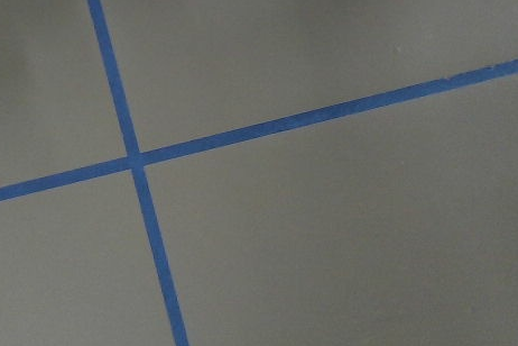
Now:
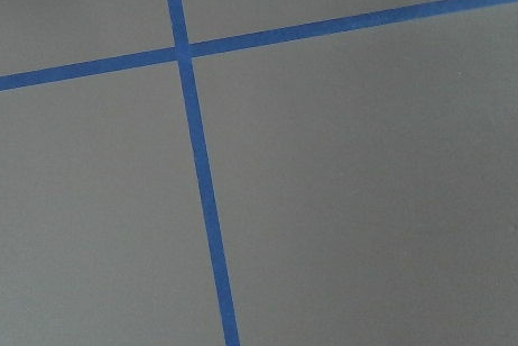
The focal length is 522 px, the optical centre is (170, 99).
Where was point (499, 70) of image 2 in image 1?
[439, 157]
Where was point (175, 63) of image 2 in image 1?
[129, 171]
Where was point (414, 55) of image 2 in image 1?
[355, 149]
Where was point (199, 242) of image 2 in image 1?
[163, 343]
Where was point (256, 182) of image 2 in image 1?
[213, 282]
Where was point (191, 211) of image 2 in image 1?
[153, 314]
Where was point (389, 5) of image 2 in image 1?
[327, 102]
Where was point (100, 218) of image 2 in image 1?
[67, 326]
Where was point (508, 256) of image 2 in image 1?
[465, 339]
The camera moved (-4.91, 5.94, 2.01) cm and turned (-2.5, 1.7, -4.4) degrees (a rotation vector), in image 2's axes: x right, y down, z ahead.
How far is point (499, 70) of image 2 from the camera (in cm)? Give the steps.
Same point in image 1: (439, 157)
Lens distortion: small
Corrected for the turn = (439, 157) rotated by (2.5, -1.7, 4.4) degrees = (414, 153)
Disparity in x = 414 - 499 = -85 px
Pixels from centre = 414 - 170 = 244 px
Depth = (focal length * move right - pixels from centre * move ahead) / disparity = (522 * (-4.91) - 244 * 2.01) / (-85) = (-2563.02 - 490.44) / (-85) = -3053.46 / (-85) = 35.9 cm
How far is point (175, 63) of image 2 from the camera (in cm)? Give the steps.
Same point in image 1: (129, 171)
Lens distortion: small
Corrected for the turn = (129, 171) rotated by (2.5, -1.7, 4.4) degrees = (109, 144)
Disparity in y = 144 - 63 = 81 px
Pixels from centre = 144 - 99 = 45 px
Depth = (focal length * move down - pixels from centre * move ahead) / disparity = (522 * 5.94 - 45 * 2.01) / 81 = (3100.68 - 90.45) / 81 = 3010.23 / 81 = 37.2 cm
